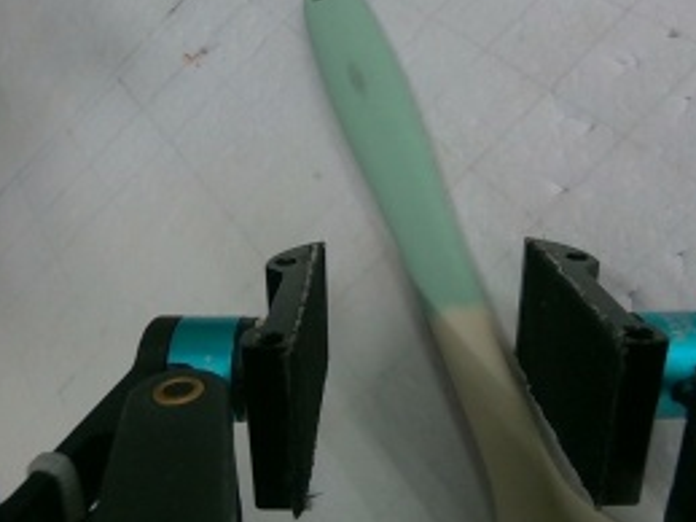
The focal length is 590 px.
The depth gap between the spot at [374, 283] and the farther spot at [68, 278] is 1.7in.
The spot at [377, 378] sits 4.6in from the camera.
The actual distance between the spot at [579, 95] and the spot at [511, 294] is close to 1.8in.
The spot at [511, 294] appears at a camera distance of 4.4in.
